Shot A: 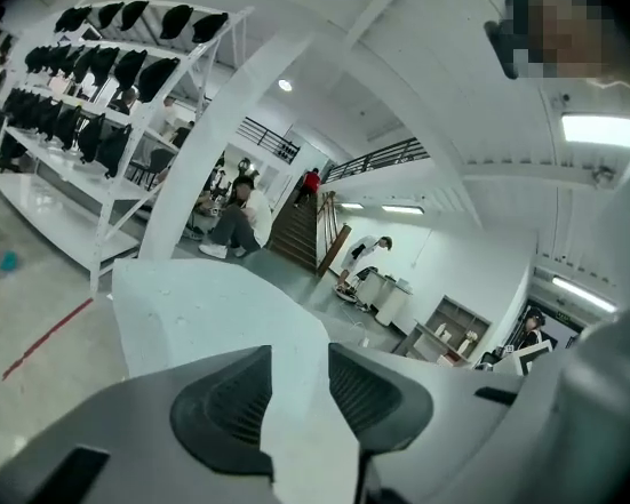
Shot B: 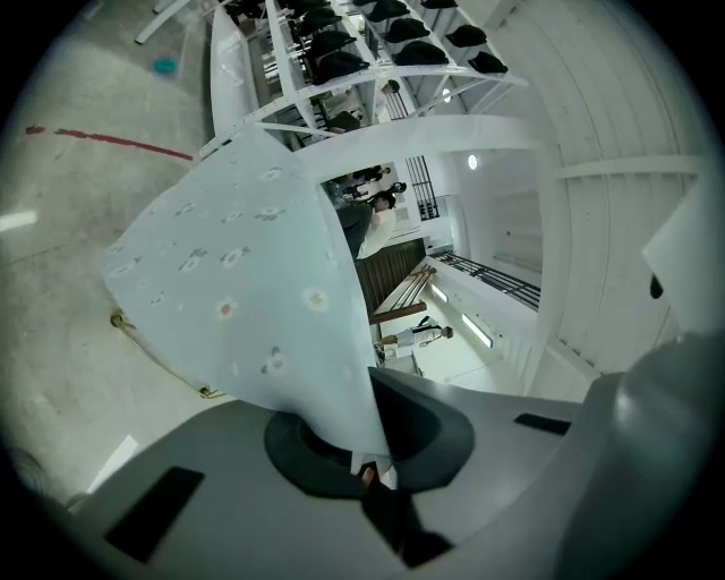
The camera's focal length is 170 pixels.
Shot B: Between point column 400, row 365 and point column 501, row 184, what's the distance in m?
6.72
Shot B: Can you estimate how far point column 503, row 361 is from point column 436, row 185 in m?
7.09
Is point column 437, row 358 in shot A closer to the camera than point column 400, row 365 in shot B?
Yes.
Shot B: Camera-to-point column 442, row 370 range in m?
3.15
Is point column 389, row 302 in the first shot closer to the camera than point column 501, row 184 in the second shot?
Yes.
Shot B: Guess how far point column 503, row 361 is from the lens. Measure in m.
2.72
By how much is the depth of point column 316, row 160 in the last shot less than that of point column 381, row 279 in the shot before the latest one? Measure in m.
2.39
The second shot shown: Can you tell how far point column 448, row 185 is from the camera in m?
6.52
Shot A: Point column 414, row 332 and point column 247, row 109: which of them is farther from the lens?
point column 414, row 332
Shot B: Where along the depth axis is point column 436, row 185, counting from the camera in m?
6.52
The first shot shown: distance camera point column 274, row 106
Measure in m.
6.09
